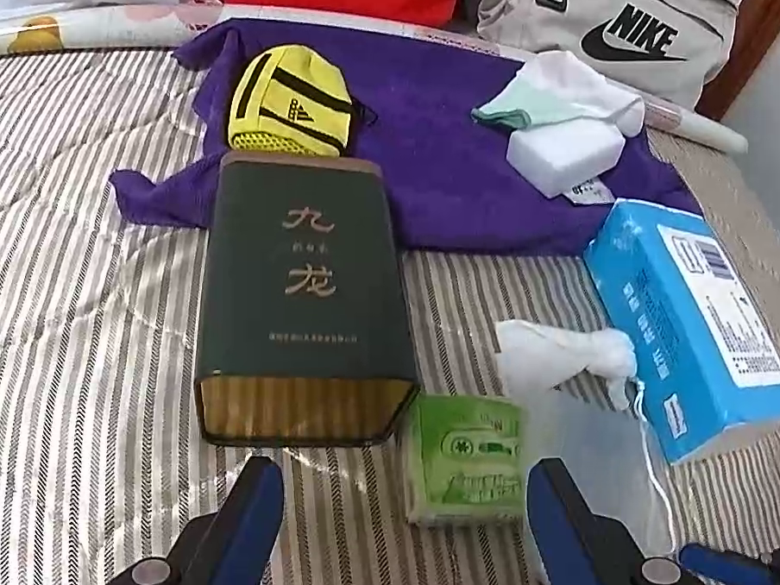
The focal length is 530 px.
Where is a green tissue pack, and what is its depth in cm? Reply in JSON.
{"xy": [467, 460], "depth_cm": 21.3}
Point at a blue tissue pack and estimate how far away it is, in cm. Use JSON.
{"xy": [691, 322], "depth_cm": 25.8}
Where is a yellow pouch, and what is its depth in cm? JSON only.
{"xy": [294, 102], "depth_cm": 30.7}
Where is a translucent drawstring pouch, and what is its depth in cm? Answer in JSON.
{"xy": [596, 451], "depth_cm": 26.5}
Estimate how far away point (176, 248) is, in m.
0.262
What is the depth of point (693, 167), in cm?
51.8
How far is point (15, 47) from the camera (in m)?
0.301
